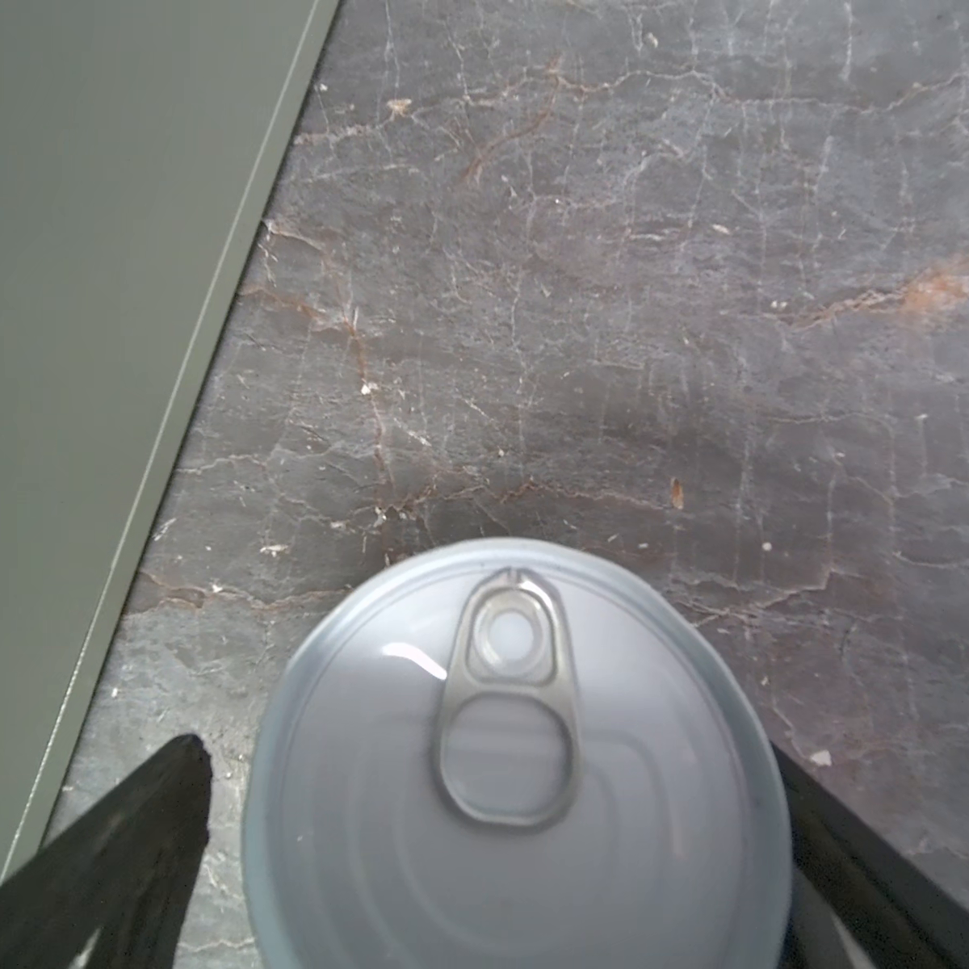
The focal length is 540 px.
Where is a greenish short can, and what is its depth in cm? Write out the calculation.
Location: (517, 795)
Opposite edges: (254, 753), (771, 753)
Size in the image = 771 - 254 = 517 px
Real size ≈ 7.3 cm
Distance = focal length × real size / size in the image = 540 × 7.3 / 517 = 7.6 cm
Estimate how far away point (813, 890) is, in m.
0.07
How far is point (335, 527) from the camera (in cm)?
14.5
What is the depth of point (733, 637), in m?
0.13
